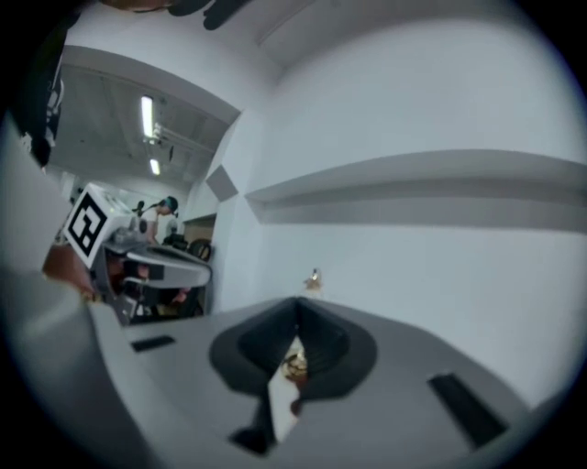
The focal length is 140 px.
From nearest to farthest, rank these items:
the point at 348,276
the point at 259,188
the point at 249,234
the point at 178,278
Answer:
the point at 178,278 → the point at 348,276 → the point at 259,188 → the point at 249,234

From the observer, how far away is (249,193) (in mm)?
770

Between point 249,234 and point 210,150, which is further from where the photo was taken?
point 210,150

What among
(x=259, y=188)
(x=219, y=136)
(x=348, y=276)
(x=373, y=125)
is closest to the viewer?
(x=373, y=125)

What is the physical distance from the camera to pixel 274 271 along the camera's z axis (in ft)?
2.452

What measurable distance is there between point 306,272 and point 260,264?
36.5cm

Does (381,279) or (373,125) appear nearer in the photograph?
(373,125)

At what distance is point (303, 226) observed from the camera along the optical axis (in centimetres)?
67.7

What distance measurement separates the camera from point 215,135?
2.222 metres

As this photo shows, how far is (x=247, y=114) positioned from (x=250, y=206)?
0.677 m

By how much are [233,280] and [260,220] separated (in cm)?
42.1

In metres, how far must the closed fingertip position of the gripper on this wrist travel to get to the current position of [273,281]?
0.681

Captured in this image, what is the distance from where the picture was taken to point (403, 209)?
0.400 metres

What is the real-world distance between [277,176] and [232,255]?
51.7cm

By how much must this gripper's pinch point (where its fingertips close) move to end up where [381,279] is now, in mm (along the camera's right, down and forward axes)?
(296, 112, 301)

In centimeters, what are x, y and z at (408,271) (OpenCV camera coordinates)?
(35.9, 12.8, 35.6)

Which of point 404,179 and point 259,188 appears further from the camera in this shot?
point 259,188

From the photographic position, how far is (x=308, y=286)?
398 millimetres

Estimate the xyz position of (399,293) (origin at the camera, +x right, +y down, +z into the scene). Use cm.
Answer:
(33.3, 20.0, 35.8)

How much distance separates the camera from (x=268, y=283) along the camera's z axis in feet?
2.509

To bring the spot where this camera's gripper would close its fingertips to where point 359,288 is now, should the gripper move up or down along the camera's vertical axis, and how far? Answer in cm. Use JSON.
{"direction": "down", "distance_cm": 15.2}

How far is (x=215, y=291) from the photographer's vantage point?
0.812 meters

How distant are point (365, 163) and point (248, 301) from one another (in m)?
0.988

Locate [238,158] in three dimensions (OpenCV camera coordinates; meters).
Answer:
(-0.352, -0.452, 0.759)

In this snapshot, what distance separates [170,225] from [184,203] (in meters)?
0.936

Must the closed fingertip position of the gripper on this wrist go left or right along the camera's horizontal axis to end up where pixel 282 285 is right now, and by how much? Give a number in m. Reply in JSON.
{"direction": "left", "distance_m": 0.056}

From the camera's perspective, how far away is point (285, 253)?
0.721m
